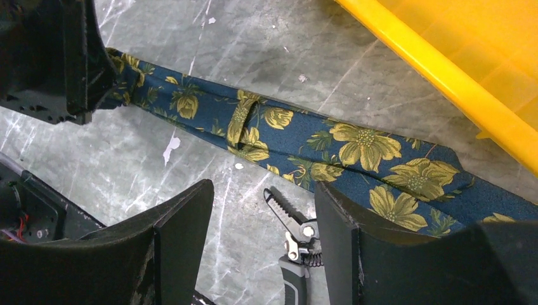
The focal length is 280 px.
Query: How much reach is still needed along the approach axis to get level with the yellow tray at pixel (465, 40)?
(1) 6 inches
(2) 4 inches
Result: 2
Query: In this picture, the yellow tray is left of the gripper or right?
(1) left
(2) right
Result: 2
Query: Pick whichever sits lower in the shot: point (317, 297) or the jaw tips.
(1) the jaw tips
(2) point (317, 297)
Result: 2
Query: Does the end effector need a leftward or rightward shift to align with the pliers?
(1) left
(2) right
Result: 2
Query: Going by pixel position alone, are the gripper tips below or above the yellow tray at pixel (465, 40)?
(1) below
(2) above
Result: 1
